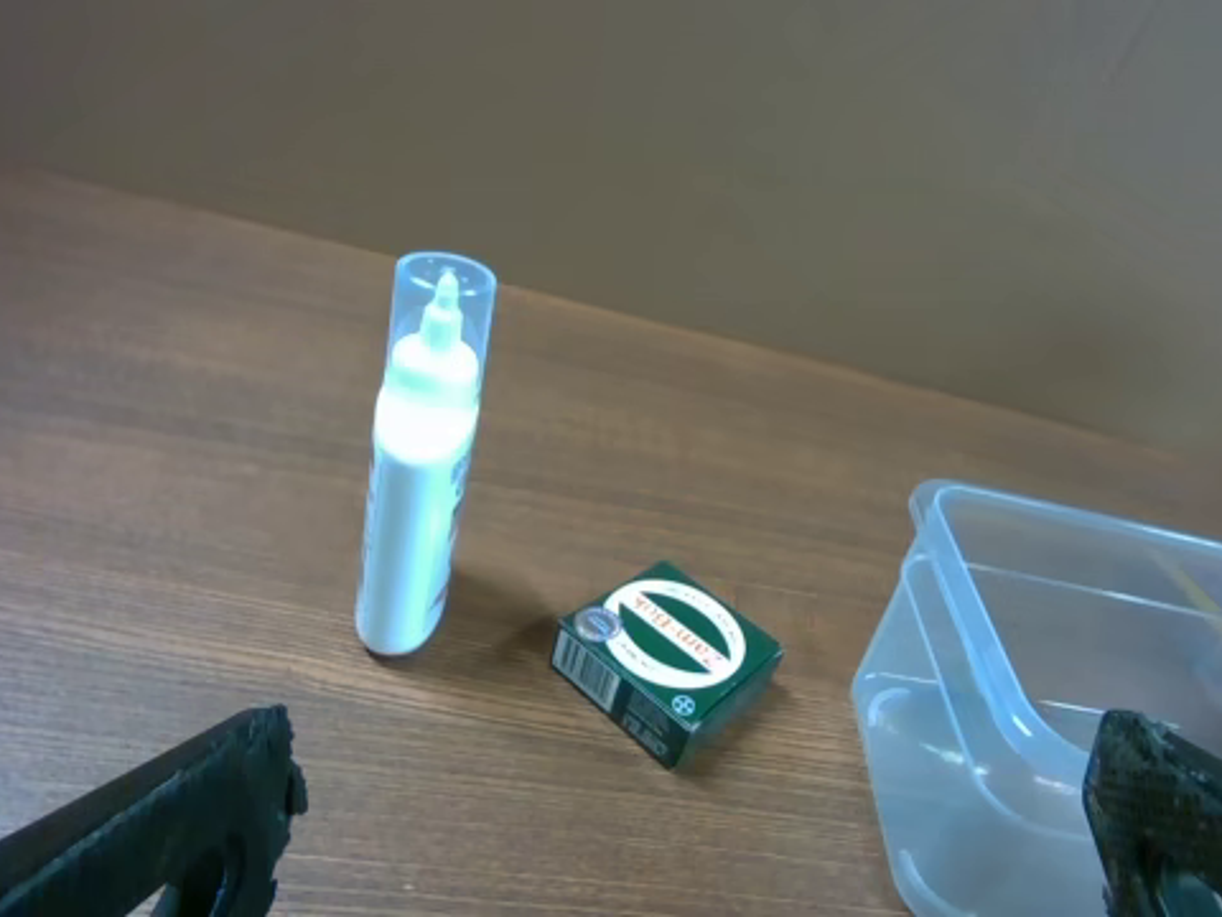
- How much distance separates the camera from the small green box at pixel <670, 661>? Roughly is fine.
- 30 centimeters.
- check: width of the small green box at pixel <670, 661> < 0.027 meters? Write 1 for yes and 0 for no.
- 0
